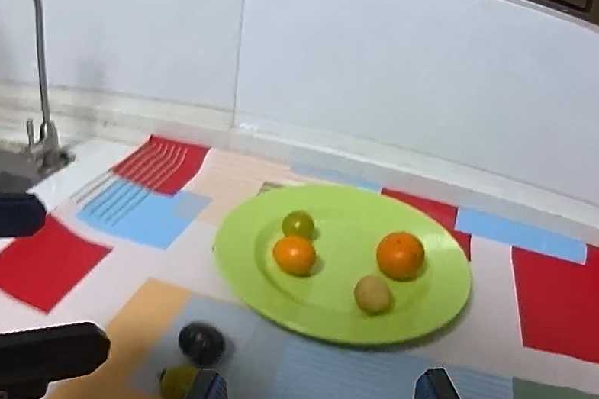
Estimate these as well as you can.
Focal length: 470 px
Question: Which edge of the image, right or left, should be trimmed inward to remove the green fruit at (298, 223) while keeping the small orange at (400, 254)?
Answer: left

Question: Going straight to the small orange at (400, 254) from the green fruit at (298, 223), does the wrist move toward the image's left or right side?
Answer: right

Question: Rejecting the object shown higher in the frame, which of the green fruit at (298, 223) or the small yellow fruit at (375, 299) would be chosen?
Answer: the small yellow fruit

